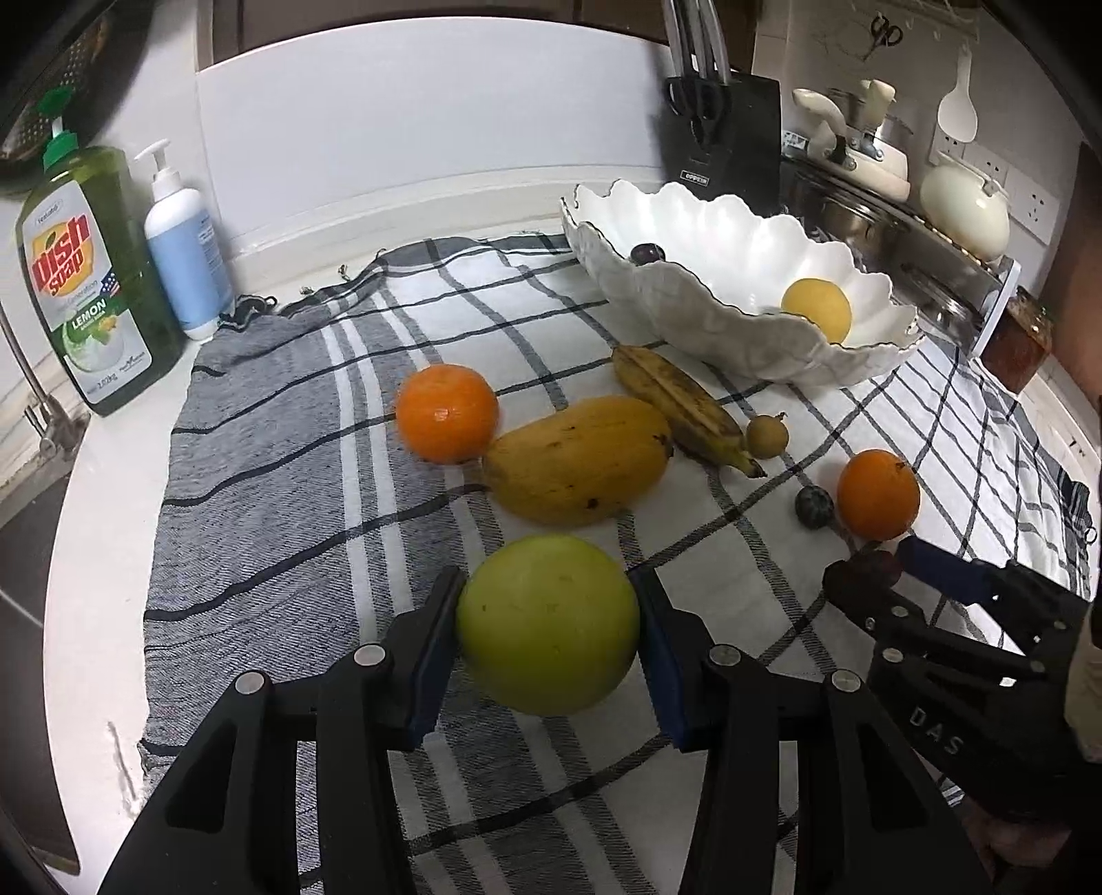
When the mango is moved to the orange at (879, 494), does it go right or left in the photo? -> right
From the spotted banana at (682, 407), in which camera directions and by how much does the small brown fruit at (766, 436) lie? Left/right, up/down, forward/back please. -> 4.6 cm to the right, then 1.2 cm down, then 0.2 cm forward
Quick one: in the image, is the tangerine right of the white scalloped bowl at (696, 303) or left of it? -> left
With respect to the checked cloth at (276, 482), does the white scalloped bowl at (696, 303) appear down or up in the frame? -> up
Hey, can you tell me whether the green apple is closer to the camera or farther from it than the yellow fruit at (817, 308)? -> closer
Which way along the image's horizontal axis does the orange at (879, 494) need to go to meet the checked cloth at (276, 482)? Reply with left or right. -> left
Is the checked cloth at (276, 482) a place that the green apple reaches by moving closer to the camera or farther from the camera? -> farther
